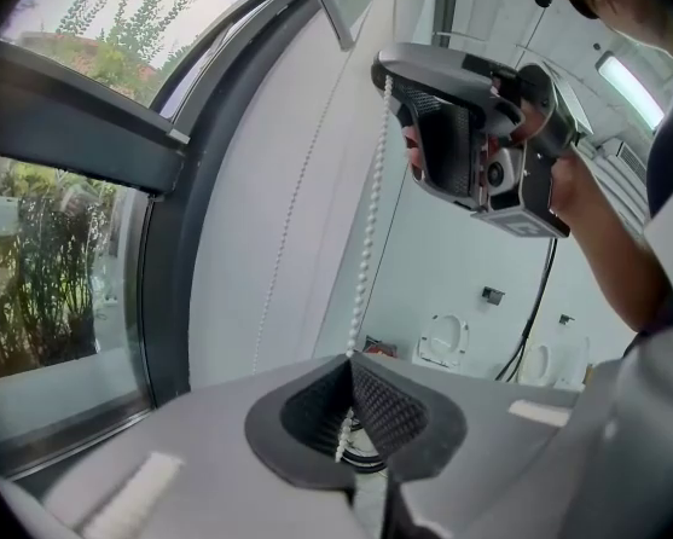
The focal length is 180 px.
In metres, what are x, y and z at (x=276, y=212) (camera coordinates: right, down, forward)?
(-0.073, -0.068, 0.208)

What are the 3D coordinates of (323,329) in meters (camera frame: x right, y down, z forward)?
(-0.015, 0.066, 0.197)

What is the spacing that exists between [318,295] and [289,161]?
165 millimetres

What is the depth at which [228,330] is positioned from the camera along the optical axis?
0.783ft

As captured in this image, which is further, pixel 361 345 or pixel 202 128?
pixel 361 345

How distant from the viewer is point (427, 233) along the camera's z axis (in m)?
1.567

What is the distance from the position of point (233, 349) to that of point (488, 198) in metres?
0.343

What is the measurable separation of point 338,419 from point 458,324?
153.7 cm

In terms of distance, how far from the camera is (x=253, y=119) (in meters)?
0.220

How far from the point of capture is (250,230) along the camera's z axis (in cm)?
22.0

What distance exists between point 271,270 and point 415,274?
159.4 centimetres

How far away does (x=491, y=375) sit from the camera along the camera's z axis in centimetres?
131.1

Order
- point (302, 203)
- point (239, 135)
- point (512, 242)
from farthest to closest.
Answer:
point (512, 242) > point (239, 135) > point (302, 203)

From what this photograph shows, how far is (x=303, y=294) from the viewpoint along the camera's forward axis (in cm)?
19.9

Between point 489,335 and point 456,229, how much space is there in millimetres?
1108

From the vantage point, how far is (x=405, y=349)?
1.510 meters

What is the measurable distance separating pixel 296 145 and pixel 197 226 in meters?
0.188

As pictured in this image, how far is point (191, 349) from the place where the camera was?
27.0cm

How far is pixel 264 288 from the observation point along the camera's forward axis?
216 mm

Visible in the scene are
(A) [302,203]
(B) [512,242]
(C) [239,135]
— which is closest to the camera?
(A) [302,203]

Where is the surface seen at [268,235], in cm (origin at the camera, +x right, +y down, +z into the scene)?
(-8.2, -4.1, 21.2)

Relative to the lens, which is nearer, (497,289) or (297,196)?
(297,196)

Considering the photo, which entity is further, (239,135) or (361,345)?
(361,345)
